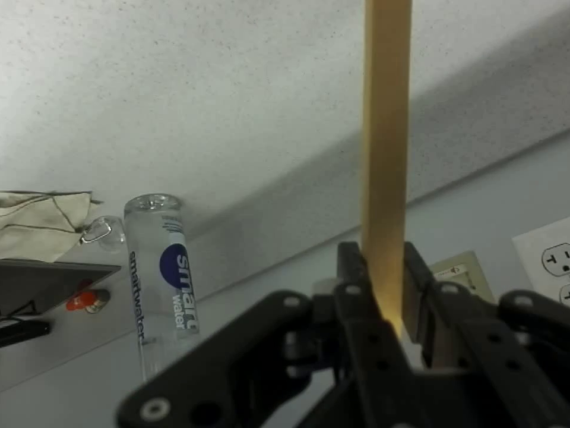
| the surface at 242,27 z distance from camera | 35.9 cm |
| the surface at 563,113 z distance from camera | 44.5 cm |
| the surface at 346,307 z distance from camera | 11.8 cm |
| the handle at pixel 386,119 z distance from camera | 13.8 cm |
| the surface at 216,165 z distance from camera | 55.9 cm |
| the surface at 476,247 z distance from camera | 48.7 cm |
